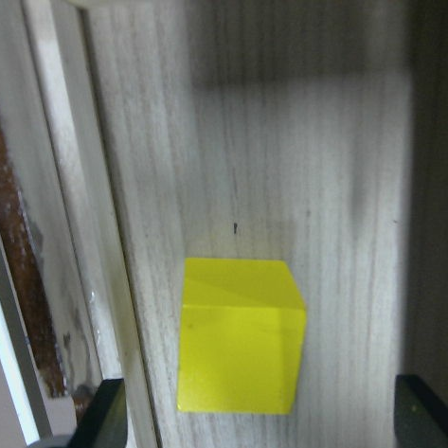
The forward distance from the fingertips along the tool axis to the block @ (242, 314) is 0.5 inches.
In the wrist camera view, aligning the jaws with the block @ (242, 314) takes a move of 0.2 inches to the left and 0.9 inches up.
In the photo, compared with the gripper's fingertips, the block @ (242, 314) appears higher.
